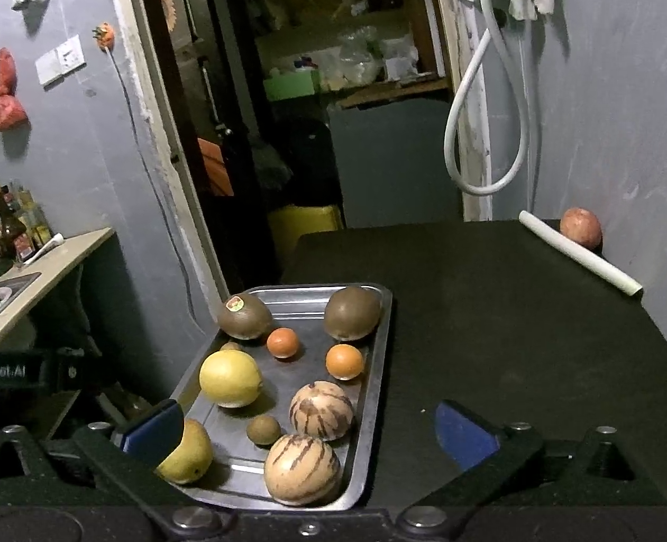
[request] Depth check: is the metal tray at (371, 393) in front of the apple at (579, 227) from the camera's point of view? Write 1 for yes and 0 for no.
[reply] 1
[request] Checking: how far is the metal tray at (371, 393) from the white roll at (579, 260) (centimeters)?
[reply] 35 centimeters.
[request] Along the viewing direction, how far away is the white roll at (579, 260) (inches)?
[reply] 18 inches.
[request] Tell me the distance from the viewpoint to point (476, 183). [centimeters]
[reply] 86 centimeters.
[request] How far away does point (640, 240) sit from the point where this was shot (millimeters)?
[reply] 377 millimeters.
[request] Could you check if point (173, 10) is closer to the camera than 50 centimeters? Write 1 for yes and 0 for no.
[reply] 0
